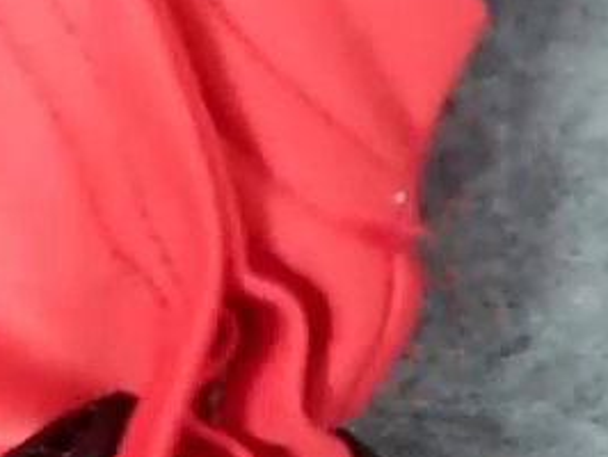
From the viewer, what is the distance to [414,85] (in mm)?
101

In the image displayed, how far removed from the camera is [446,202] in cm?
11.1

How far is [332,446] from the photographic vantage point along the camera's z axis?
10.5cm

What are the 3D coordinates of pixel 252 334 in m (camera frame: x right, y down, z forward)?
(-0.005, 0.010, 0.101)

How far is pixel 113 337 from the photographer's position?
113 mm

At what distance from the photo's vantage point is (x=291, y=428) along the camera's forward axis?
103mm

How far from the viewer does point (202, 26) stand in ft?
0.324

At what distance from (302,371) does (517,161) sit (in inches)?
1.22

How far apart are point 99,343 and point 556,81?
0.181ft

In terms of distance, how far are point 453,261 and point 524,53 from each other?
2.3 centimetres

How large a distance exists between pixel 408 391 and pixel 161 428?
3.0 centimetres

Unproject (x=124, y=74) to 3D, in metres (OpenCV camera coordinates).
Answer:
(-0.017, -0.015, 0.101)

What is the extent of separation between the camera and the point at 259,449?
0.338 feet

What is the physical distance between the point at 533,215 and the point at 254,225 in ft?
0.098

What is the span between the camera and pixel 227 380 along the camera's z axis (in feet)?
0.340

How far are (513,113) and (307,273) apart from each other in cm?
2.7

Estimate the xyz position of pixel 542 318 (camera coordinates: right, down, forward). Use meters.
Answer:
(0.025, 0.010, 0.112)

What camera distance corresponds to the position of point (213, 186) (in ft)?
0.321
